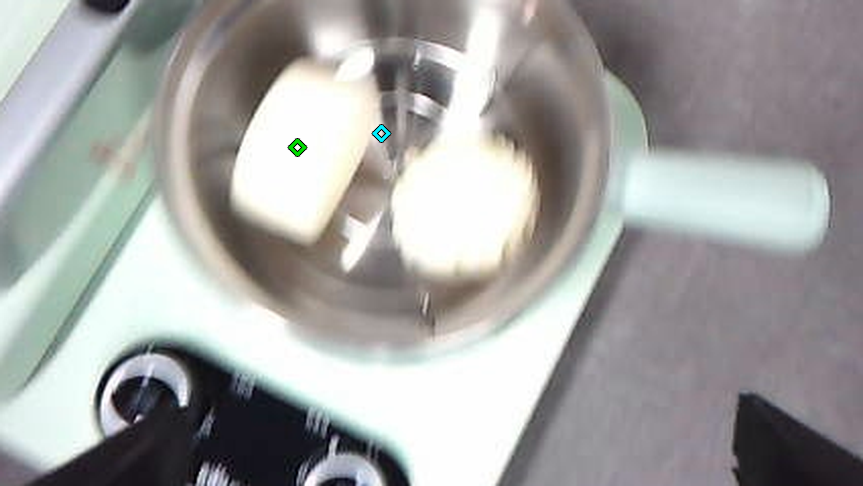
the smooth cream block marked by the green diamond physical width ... 40 mm
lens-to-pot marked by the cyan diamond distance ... 339 mm
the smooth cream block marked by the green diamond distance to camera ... 314 mm
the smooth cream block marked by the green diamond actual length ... 60 mm
